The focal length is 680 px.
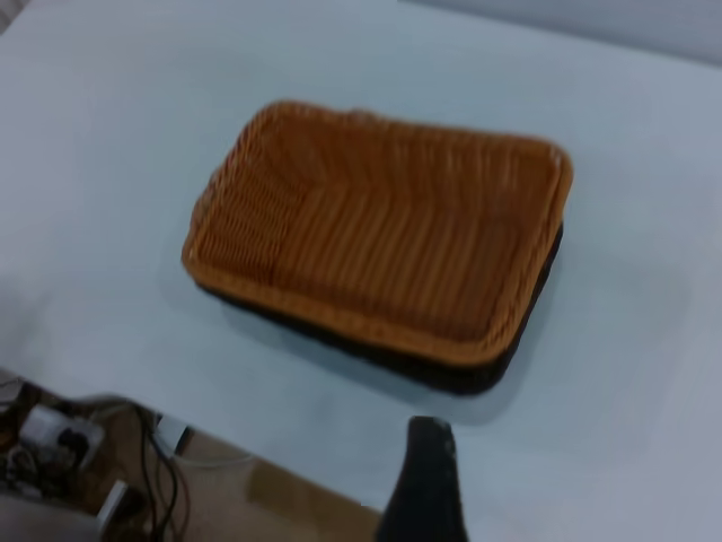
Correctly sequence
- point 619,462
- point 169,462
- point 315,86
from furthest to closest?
point 169,462
point 315,86
point 619,462

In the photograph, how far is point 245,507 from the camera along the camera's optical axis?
1403mm

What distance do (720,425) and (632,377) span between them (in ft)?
0.25

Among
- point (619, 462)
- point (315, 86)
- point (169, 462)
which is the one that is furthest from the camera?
point (169, 462)

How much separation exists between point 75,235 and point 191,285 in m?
0.16

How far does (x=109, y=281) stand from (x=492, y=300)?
407mm

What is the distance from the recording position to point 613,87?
0.74m

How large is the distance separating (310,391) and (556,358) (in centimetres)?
22.9

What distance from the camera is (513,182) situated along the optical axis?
23.53 inches

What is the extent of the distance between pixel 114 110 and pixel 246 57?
0.574 ft

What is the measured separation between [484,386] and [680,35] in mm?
461

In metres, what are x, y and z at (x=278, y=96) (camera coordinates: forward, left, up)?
(0.816, 0.092, 0.214)

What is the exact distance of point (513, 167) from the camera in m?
0.58

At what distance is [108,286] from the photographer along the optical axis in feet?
2.44

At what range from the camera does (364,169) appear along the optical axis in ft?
2.21

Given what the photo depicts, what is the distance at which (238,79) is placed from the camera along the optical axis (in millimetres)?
838

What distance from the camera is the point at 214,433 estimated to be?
653 millimetres

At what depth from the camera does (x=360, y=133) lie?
626 mm

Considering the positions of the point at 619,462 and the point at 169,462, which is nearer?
the point at 619,462

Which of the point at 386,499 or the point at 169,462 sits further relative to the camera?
the point at 169,462

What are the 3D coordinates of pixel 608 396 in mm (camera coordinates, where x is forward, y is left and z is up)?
(605, -222, -105)

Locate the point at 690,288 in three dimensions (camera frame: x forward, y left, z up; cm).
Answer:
(63.5, -30.8, -1.1)
